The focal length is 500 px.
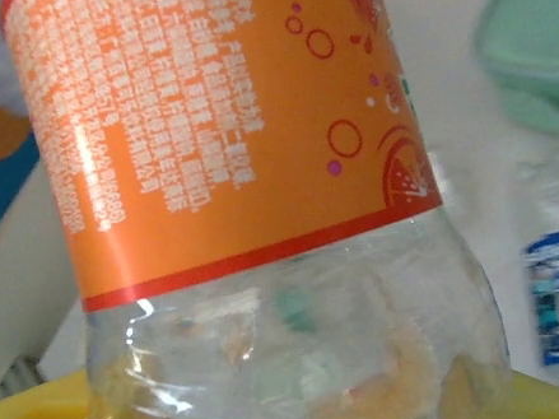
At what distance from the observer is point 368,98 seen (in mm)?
71

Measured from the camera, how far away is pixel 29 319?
77.1cm

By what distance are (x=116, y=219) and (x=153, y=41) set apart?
24 millimetres

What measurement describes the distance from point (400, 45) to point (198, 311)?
0.550 meters

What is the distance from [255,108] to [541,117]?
374 mm

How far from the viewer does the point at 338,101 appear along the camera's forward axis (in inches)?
2.66

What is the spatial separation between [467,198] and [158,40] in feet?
1.294

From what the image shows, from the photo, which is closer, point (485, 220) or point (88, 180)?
point (88, 180)

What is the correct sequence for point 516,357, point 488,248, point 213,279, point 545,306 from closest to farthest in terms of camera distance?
1. point 213,279
2. point 545,306
3. point 516,357
4. point 488,248

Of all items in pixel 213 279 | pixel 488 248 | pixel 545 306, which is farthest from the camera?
pixel 488 248

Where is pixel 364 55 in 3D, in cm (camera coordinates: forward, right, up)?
(7.2, 1.2, 2.3)

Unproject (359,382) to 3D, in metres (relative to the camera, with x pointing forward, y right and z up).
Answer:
(0.057, 0.009, -0.020)

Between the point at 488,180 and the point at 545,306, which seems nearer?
the point at 545,306

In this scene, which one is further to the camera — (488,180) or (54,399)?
(488,180)

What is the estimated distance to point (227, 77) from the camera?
0.064 meters

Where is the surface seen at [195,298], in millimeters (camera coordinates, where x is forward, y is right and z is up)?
(63, -10, -11)

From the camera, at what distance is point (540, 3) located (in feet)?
1.144

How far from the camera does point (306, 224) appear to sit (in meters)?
0.064

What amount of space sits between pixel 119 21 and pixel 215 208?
2.8 centimetres

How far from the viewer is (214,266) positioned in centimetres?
6.2

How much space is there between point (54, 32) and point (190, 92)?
0.90 inches

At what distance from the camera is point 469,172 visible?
16.83 inches

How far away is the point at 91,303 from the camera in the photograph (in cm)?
7.1
